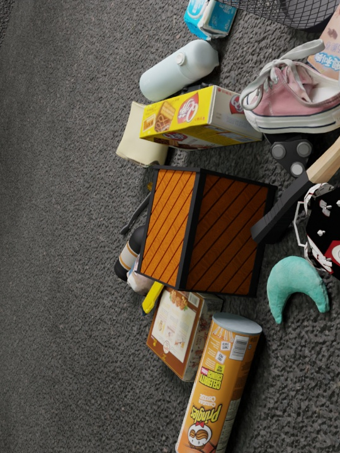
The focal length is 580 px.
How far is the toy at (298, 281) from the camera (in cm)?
78.4
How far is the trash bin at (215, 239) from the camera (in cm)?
88.7
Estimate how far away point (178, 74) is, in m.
1.070
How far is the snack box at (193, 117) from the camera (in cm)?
97.4
